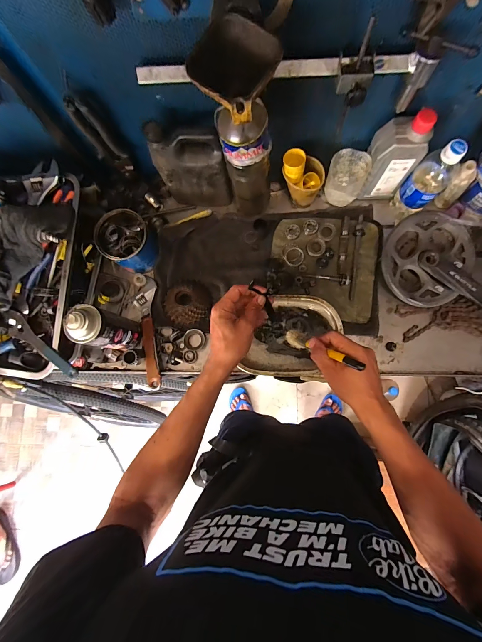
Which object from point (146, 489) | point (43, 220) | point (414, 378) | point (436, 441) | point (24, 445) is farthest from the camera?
point (24, 445)

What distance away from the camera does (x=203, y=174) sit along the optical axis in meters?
0.532

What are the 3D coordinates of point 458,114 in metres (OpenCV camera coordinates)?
(0.361, -0.341, 0.482)

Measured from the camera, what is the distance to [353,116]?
0.500 metres

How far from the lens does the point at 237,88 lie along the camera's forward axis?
1.246 feet

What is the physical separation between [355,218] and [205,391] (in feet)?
1.521

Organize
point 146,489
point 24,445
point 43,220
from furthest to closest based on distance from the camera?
point 24,445
point 43,220
point 146,489

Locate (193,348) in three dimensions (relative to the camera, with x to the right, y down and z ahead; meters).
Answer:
(-0.096, 0.057, 0.591)

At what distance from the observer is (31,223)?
0.498 metres

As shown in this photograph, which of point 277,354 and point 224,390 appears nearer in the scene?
point 277,354

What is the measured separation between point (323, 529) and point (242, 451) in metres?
0.260

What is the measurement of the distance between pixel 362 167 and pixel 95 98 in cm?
46.6

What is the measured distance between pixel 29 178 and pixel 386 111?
0.644 metres

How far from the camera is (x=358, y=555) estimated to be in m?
0.216

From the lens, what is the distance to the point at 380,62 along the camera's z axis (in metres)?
0.385

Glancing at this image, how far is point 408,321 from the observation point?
22.46 inches

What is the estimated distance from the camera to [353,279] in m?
0.583

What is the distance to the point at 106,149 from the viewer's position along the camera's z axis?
553mm

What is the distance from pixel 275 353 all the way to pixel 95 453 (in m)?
1.405

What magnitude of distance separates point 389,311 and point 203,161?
44.7 centimetres

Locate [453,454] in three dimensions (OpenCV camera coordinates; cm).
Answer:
(92.6, 58.5, 122.0)

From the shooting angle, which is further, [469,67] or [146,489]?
[469,67]

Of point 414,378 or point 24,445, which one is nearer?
point 414,378
